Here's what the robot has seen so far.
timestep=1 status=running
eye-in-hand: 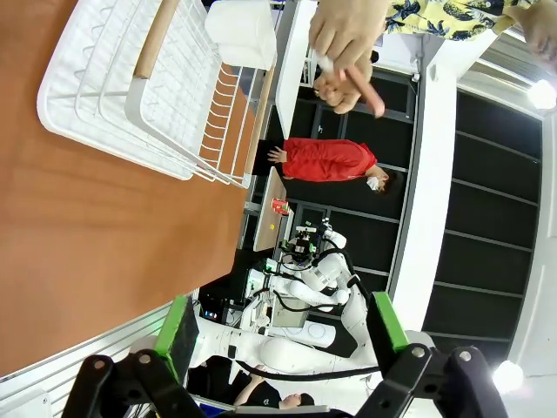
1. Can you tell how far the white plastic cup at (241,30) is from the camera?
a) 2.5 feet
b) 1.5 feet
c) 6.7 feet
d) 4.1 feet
b
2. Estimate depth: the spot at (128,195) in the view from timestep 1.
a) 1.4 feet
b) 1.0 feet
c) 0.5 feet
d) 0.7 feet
a
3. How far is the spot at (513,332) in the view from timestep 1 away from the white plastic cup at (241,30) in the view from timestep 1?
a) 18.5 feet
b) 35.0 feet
a
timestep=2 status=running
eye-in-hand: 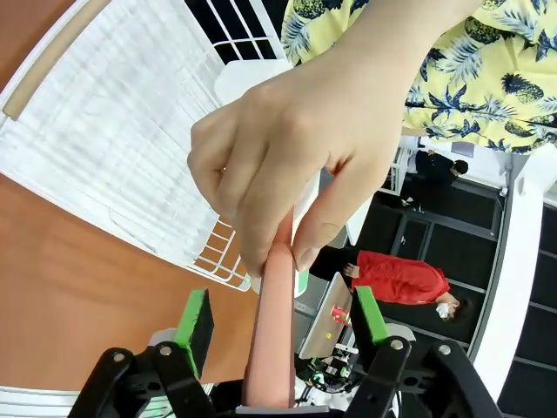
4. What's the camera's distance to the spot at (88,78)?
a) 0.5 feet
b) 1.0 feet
b
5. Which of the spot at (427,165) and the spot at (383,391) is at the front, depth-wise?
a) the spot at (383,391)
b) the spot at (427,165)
a
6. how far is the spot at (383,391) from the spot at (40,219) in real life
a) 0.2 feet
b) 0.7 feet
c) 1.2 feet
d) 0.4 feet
c
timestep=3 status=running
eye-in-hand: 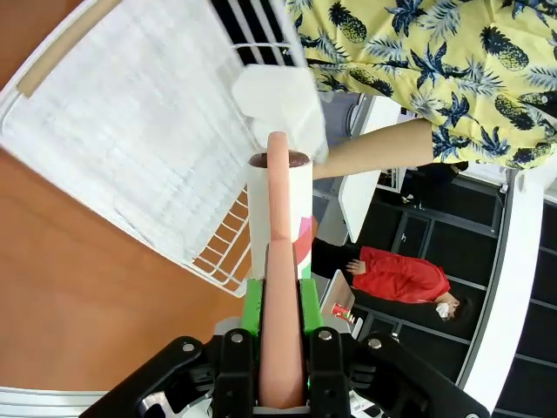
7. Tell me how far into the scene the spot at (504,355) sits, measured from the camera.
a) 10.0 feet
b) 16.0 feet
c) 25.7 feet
a
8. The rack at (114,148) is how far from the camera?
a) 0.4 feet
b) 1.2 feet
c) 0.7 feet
b
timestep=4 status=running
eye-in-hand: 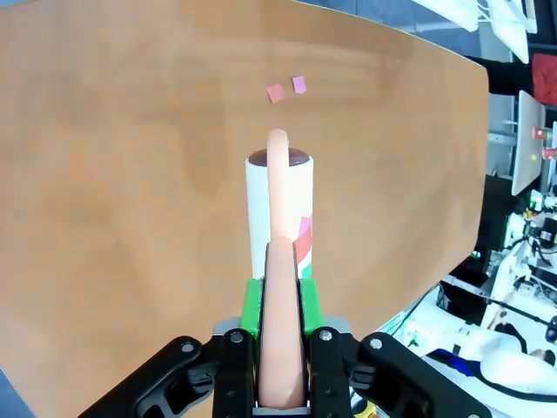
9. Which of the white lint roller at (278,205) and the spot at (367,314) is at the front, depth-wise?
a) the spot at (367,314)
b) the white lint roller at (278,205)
b
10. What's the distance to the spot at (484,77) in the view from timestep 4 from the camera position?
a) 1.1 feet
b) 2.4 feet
b
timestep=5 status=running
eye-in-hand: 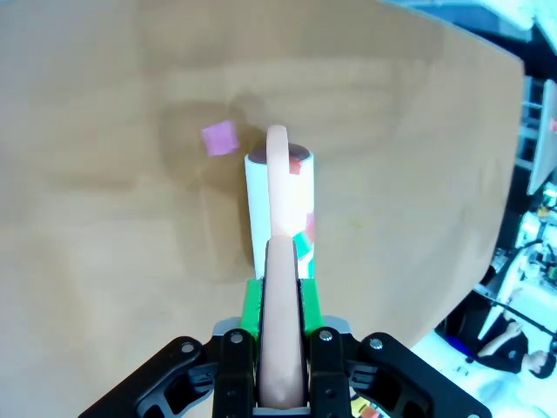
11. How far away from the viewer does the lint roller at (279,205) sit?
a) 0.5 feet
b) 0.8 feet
a
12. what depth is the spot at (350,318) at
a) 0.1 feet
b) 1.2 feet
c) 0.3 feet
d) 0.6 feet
b
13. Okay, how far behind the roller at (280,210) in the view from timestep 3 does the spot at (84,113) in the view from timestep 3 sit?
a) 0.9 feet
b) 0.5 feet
b
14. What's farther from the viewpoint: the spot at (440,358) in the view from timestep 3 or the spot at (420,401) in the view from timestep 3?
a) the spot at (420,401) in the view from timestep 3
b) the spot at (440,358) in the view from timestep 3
b
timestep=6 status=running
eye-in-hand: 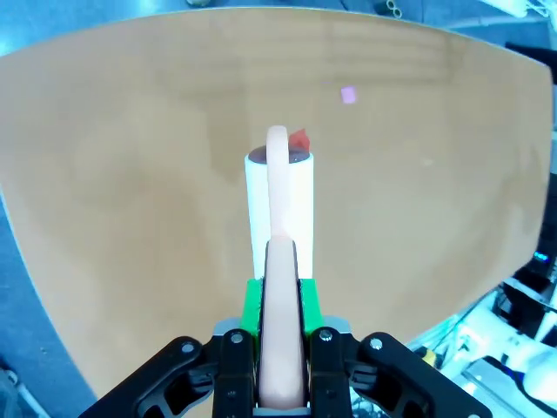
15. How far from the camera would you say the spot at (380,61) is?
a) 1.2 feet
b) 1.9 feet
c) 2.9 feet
a
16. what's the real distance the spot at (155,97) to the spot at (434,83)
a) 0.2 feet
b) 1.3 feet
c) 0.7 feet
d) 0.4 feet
b
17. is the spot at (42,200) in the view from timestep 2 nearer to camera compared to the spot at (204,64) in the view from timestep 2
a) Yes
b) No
a
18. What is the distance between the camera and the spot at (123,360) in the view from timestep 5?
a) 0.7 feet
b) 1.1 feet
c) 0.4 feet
a
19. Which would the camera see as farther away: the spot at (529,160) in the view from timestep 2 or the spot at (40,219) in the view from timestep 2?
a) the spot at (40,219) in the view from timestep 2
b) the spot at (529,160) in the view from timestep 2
b
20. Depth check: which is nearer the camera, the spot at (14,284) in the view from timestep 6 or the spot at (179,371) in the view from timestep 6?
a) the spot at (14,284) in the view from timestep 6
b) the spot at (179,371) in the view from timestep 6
b
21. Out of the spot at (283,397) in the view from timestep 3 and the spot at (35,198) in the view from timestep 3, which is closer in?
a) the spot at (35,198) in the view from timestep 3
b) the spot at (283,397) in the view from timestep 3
b
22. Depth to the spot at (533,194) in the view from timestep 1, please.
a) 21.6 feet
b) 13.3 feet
b
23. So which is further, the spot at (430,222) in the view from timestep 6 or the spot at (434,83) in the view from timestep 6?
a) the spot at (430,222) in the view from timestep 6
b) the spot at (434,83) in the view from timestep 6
a
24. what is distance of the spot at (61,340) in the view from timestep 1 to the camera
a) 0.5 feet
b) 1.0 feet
b
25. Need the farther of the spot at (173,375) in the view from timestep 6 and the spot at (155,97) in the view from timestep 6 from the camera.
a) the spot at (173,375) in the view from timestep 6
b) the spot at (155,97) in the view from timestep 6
b
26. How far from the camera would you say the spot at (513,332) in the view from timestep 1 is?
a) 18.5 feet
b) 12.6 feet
b
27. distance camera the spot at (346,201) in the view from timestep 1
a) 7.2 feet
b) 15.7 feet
b
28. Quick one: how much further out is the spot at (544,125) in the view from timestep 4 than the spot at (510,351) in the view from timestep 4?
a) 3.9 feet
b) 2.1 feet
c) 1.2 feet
a
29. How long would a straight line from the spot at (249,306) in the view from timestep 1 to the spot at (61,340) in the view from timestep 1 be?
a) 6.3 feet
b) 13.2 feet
a
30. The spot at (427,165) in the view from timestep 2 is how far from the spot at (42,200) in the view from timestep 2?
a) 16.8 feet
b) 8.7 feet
a
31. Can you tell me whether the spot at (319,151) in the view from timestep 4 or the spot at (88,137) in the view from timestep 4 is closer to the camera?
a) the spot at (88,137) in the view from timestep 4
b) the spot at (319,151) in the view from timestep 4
a
